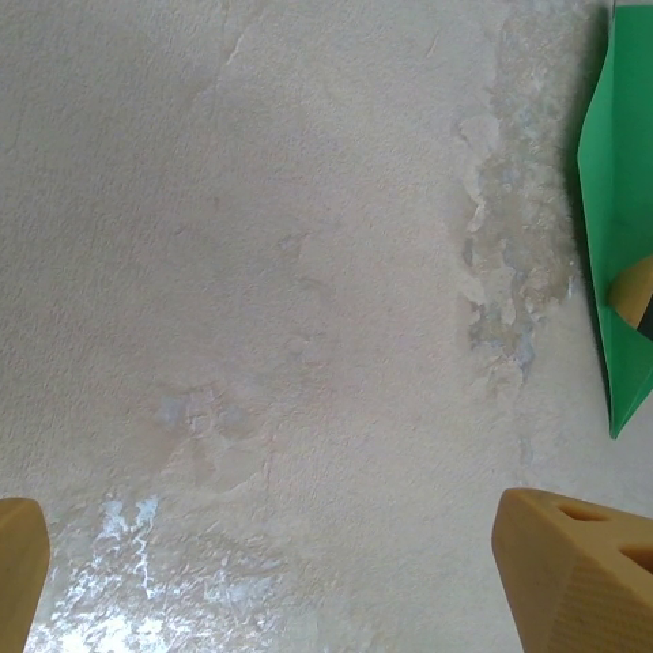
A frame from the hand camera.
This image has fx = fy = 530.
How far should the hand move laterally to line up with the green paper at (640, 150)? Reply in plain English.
6.9 inches to the right to line up with the green paper.
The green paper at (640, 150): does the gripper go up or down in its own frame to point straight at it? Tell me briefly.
Move the gripper up.
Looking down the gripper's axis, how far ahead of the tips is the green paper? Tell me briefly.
7.5 inches along the approach axis.
